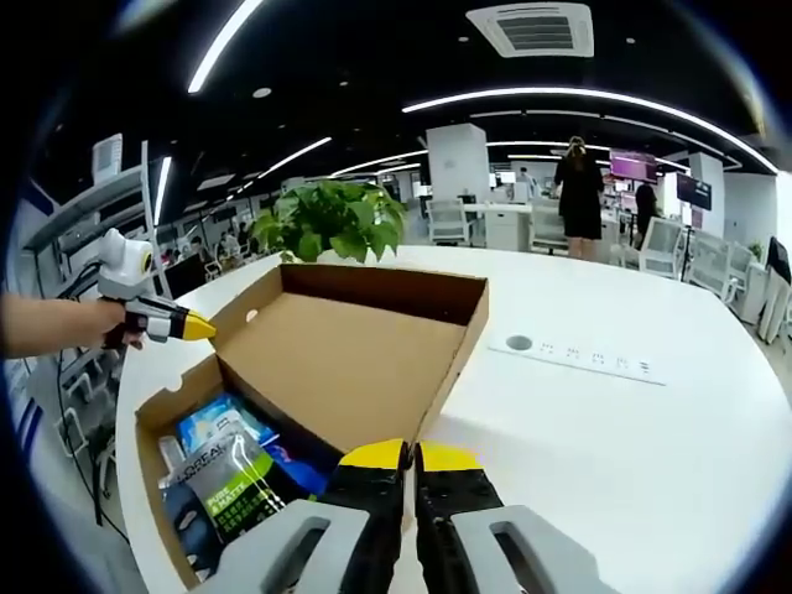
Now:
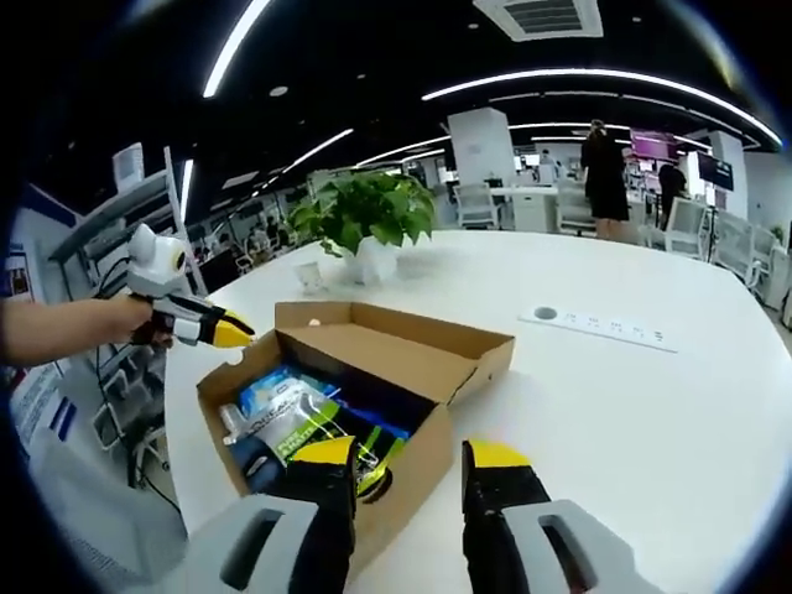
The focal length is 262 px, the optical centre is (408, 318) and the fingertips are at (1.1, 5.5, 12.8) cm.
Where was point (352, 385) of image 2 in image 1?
[289, 431]
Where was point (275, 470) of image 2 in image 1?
[204, 529]
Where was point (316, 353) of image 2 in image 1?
[252, 389]
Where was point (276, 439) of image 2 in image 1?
[206, 493]
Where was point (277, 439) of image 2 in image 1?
[207, 493]
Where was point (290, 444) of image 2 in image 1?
[220, 501]
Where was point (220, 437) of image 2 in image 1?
[156, 477]
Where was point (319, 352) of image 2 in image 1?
[254, 389]
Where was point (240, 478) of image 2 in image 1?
[171, 532]
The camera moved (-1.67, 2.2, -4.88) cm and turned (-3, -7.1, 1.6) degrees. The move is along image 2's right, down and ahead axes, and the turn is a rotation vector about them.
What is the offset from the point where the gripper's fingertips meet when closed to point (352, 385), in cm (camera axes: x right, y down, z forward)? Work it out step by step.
Match in image 1: (289, 431)
Lens distortion: too large to triangulate
Estimated depth ≈ 25.7 cm
Right of the camera ≈ -5.7 cm
Down from the camera ≈ 6.9 cm
From the fingertips = (right, down, depth) − fingertips = (-5.7, 6.9, 25.7) − (1.1, 5.5, 12.8) = (-6.8, 1.4, 12.9) cm
If I closed now, would that point be between the fingertips? no
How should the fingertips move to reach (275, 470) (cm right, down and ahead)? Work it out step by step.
Match in image 1: (204, 529)
Lens distortion: too large to triangulate
Estimated depth ≈ 16.6 cm
Right of the camera ≈ -10.8 cm
Down from the camera ≈ 12.4 cm
From the fingertips = (right, down, depth) − fingertips = (-10.8, 12.4, 16.6) − (1.1, 5.5, 12.8) = (-11.9, 6.9, 3.8) cm
If I closed now, would that point be between the fingertips? no
